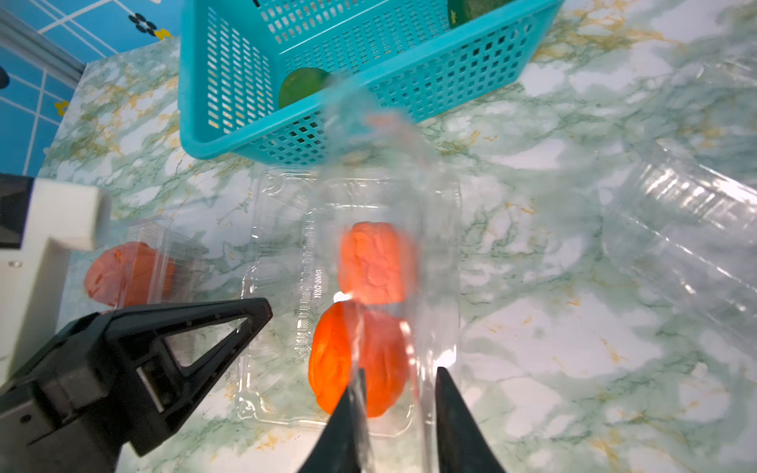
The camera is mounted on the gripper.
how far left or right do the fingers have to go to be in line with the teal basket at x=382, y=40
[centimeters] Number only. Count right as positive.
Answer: -1.6
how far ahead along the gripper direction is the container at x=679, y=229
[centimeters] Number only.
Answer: 13.2
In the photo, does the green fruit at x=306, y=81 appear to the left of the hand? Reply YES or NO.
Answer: YES
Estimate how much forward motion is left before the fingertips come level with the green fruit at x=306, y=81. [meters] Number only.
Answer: 0.241
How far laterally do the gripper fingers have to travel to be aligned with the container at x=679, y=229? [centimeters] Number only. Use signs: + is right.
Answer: +23.1
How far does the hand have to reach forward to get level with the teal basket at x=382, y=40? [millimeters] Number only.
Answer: 354
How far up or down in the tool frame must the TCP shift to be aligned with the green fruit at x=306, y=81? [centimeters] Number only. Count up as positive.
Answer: +9.5
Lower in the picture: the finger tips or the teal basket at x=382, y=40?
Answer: the finger tips
